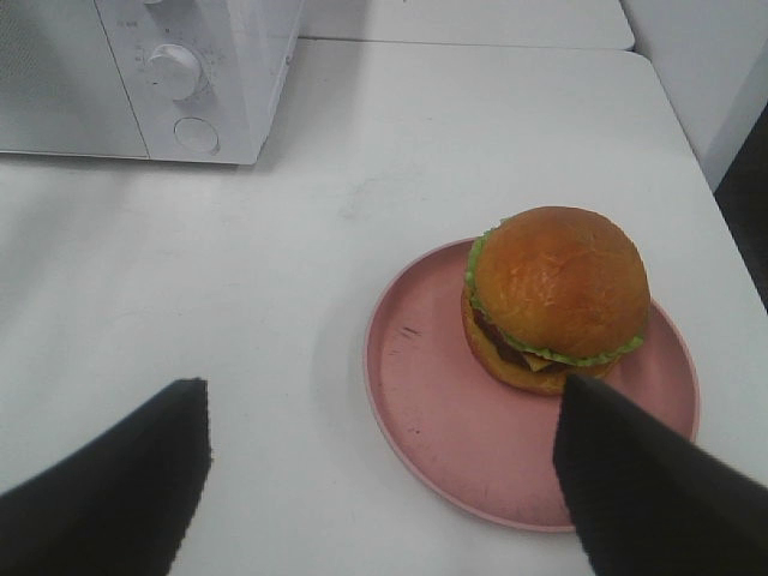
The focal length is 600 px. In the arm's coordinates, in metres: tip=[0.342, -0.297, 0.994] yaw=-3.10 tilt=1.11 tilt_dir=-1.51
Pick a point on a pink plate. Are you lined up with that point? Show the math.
Pink plate: pixel (444, 420)
Spot straight below the gripper: below the picture
Gap right in the picture ~ 0.034 m
Gap up in the picture ~ 0.123 m
Picture right, in the arm's axes = (cos(yaw), sin(yaw)) = (cos(-3.10), sin(-3.10)) = (-0.999, -0.042)
Picture up, in the arm's axes = (-sin(yaw), cos(yaw)) = (0.042, -0.999)
Move = gap right * picture right + gap up * picture up = 0.034 * (-0.999, -0.042) + 0.123 * (0.042, -0.999) = (-0.029, -0.124) m
New position = tip + move = (0.342, -0.297) + (-0.029, -0.124) = (0.313, -0.421) m
Length of the move = sqrt((-0.029)**2 + (-0.124)**2) = 0.127 m
Lined up (within 0.02 m)? 0.127 >= 0.02, so no
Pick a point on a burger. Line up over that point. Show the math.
Burger: pixel (558, 294)
Spot straight below the gripper: below the picture
Gap right in the picture ~ 0.089 m
Gap up in the picture ~ 0.141 m
Picture right, in the arm's axes = (cos(yaw), sin(yaw)) = (cos(-3.10), sin(-3.10)) = (-0.999, -0.042)
Picture up, in the arm's axes = (-sin(yaw), cos(yaw)) = (0.042, -0.999)
Move = gap right * picture right + gap up * picture up = 0.089 * (-0.999, -0.042) + 0.141 * (0.042, -0.999) = (-0.083, -0.145) m
New position = tip + move = (0.342, -0.297) + (-0.083, -0.145) = (0.259, -0.442) m
Length of the move = sqrt((-0.083)**2 + (-0.145)**2) = 0.167 m
Lined up to begin with (within 0.02 m)? 0.167 >= 0.02, so no
